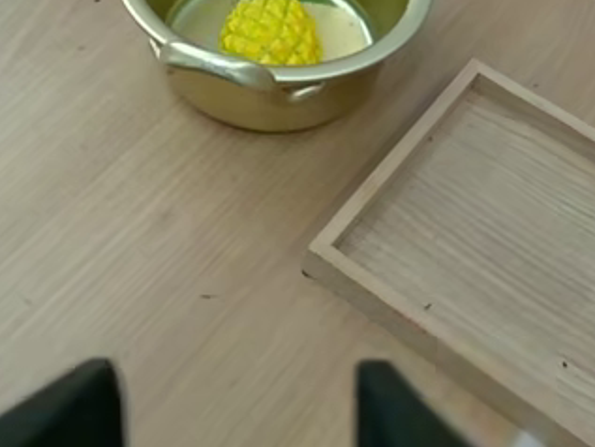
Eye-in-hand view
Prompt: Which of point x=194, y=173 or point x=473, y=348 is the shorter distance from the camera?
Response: point x=473, y=348

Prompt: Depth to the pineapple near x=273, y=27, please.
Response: around 36.4 cm

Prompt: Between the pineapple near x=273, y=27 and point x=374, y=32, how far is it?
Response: around 9.1 cm

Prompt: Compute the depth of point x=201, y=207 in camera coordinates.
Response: around 37.6 cm

